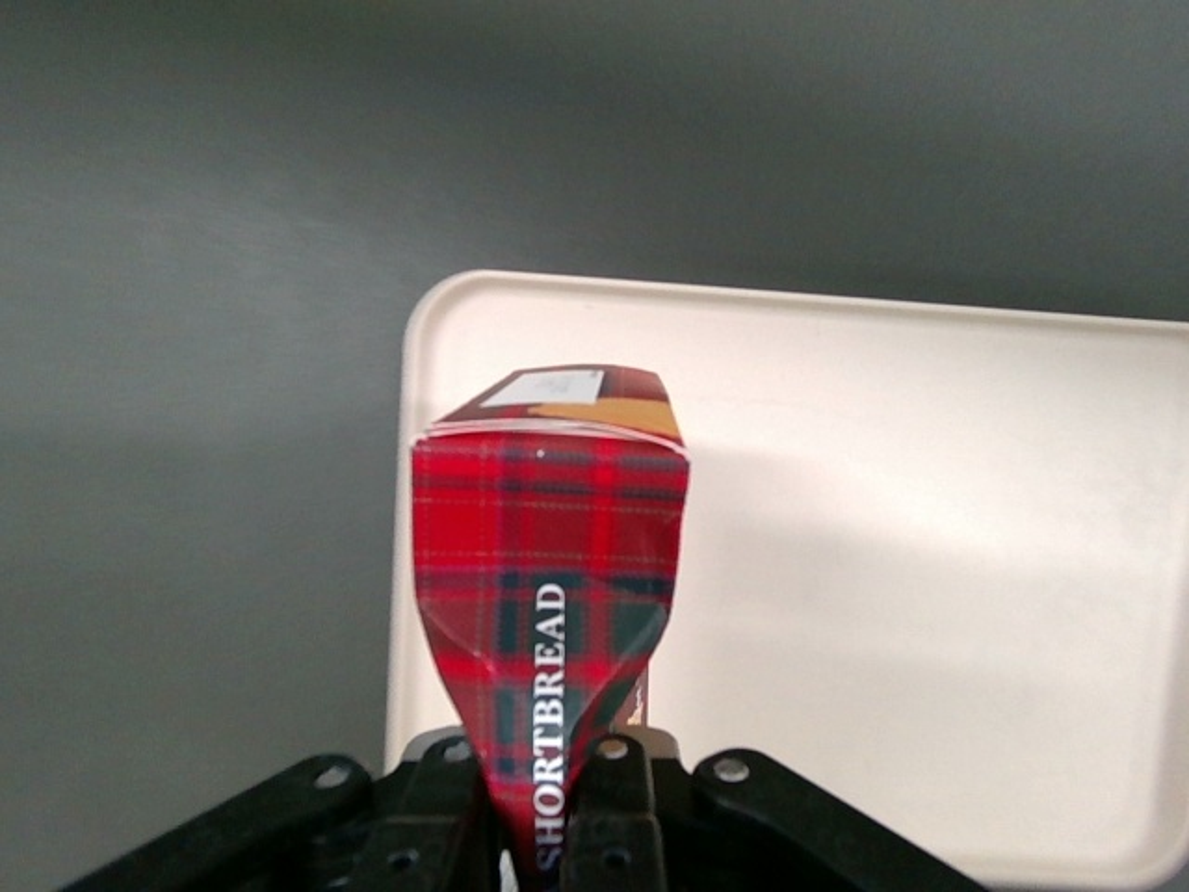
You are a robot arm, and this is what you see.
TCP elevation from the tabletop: 0.172m
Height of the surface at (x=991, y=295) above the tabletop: 0.000m
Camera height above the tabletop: 0.333m
